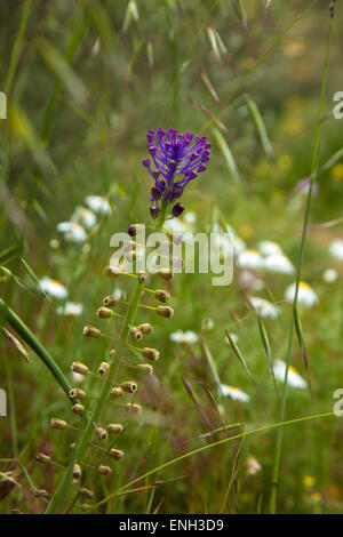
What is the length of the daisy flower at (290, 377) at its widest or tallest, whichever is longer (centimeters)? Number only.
2.6

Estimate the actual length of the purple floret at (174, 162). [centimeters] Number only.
3.5

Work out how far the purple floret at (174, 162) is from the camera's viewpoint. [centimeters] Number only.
33.7

